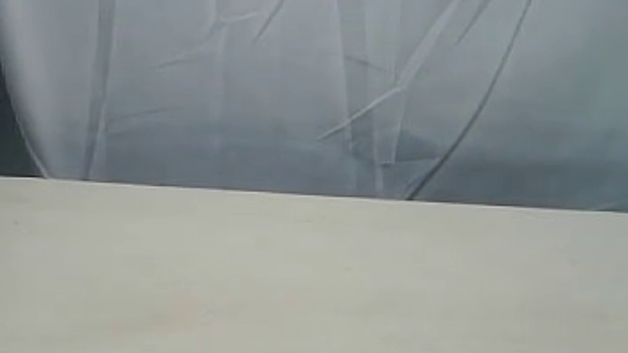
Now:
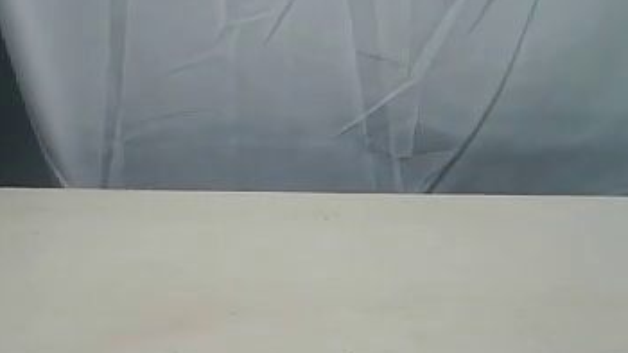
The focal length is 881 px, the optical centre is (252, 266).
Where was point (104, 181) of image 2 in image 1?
[86, 174]
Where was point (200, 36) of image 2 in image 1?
[188, 33]
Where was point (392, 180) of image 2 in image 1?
[373, 185]
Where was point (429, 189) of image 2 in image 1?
[411, 195]
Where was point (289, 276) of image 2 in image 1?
[269, 277]
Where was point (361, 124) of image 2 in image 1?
[345, 129]
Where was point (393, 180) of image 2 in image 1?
[375, 185]
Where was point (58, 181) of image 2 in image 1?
[38, 171]
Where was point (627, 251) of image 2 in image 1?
[602, 266]
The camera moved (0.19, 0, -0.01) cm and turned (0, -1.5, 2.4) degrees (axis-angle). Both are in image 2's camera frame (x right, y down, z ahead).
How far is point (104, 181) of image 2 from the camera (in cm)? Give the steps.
Match in image 1: (86, 174)
Lens distortion: small
Without the rotation = (86, 174) rotated by (0, 1.5, -2.4) degrees = (106, 181)
Disparity in x = 106 − 104 = 2 px, too small to triangulate
Estimated depth ≈ 77.1 cm
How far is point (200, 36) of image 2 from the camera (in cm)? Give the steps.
Match in image 1: (188, 33)
Lens distortion: small
Without the rotation = (188, 33) rotated by (0, 1.5, -2.4) degrees = (201, 36)
Disparity in x = 201 − 200 = 1 px, too small to triangulate
Estimated depth ≈ 72.5 cm
